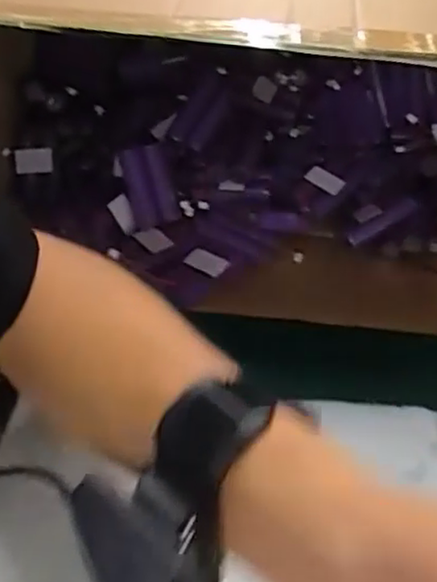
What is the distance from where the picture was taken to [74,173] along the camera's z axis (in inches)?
21.35

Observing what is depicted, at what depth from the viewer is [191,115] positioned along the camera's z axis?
0.553 metres

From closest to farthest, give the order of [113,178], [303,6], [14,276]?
[14,276] → [303,6] → [113,178]

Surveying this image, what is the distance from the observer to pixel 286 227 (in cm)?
51.7

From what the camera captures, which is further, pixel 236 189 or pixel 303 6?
pixel 236 189

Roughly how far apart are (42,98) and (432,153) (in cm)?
33.0

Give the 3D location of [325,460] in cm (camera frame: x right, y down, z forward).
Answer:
(3.4, 5.2, 21.0)

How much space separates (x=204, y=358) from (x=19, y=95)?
1.149 feet

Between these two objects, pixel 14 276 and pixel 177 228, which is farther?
pixel 177 228

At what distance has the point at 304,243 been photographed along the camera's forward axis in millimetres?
520

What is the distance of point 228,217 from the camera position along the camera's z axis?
51.1 centimetres

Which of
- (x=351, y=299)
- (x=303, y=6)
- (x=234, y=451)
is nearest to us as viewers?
(x=234, y=451)

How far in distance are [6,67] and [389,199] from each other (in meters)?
0.328

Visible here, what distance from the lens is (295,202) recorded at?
519mm

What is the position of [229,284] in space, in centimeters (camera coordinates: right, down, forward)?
(0.8, -0.6, 47.9)

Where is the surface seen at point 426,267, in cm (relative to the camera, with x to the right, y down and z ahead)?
(16.7, -1.9, 50.9)

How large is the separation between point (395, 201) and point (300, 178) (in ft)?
0.264

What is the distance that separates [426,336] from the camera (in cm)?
47.2

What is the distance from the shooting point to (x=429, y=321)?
1.578ft

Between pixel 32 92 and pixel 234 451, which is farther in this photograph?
pixel 32 92

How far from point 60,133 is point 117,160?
0.057 meters

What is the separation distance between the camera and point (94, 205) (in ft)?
1.799

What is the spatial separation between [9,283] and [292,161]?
303 mm
